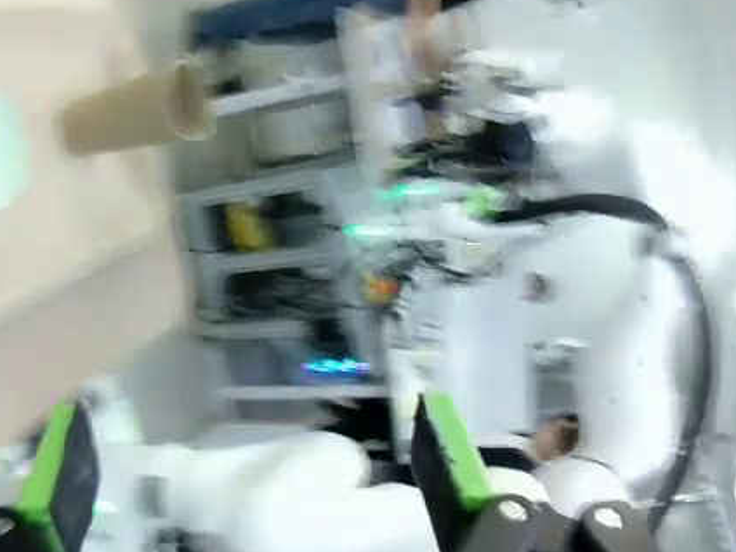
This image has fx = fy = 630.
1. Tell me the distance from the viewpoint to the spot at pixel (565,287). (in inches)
Maybe 169.4 in.
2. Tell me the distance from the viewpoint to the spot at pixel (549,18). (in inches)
Maybe 151.0 in.
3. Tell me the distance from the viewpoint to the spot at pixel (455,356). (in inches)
Maybe 92.4 in.
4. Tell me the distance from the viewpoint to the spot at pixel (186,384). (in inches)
Maybe 94.0 in.
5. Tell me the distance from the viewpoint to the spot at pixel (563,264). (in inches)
Maybe 169.3 in.
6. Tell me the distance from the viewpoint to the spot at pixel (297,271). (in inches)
Maybe 98.2 in.
